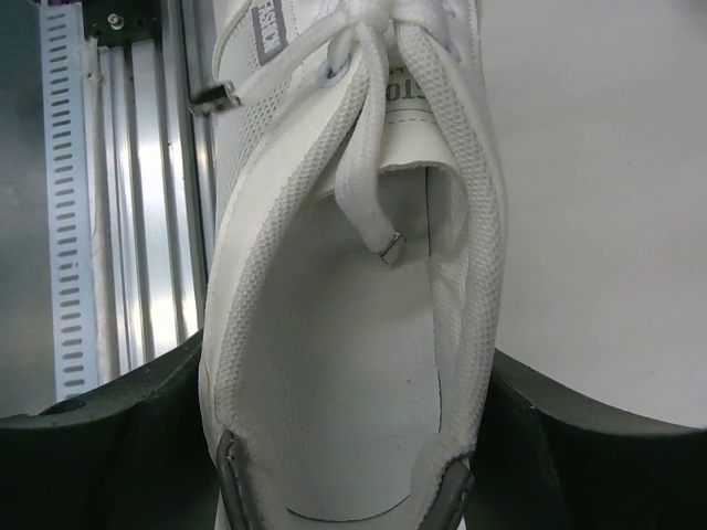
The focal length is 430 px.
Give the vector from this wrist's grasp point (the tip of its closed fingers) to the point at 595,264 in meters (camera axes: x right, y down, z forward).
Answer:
(0.183, -0.023, 0.169)

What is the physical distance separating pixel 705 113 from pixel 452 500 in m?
0.378

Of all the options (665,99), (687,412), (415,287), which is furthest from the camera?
(665,99)

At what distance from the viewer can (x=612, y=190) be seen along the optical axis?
1.062 feet

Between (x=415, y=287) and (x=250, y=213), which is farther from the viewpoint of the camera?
(x=415, y=287)

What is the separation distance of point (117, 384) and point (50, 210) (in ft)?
1.214

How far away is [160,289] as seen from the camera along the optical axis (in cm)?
35.6

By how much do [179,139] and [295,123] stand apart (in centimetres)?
32.3

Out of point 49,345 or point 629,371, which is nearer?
point 629,371

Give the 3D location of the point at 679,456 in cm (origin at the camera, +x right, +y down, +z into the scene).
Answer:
(3.3, 1.9, 4.4)

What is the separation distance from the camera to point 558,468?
2.44 inches

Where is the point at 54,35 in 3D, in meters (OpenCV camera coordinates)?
(-0.279, -0.218, 0.400)

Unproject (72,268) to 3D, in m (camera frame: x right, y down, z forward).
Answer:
(-0.240, 0.000, 0.366)

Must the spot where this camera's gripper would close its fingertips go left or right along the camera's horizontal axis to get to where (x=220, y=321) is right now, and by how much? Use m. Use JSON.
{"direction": "left", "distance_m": 0.023}

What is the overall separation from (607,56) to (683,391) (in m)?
0.258

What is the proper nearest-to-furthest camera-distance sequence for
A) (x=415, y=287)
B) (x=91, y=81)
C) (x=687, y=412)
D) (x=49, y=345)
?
(x=415, y=287) < (x=687, y=412) < (x=49, y=345) < (x=91, y=81)

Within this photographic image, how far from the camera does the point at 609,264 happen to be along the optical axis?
1.040 ft

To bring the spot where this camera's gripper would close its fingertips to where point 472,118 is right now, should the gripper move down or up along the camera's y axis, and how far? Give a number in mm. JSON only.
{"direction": "up", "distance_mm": 49}

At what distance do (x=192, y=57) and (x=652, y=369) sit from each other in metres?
0.449

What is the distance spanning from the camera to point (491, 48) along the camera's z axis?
35.0cm

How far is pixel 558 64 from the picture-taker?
34.2 centimetres

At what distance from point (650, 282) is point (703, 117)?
0.436ft

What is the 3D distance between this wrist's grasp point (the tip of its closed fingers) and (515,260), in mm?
219

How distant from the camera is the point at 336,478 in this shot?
4.65 inches

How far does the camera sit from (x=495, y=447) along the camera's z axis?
0.289 ft

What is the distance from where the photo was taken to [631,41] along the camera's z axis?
337mm

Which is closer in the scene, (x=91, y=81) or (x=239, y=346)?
(x=239, y=346)
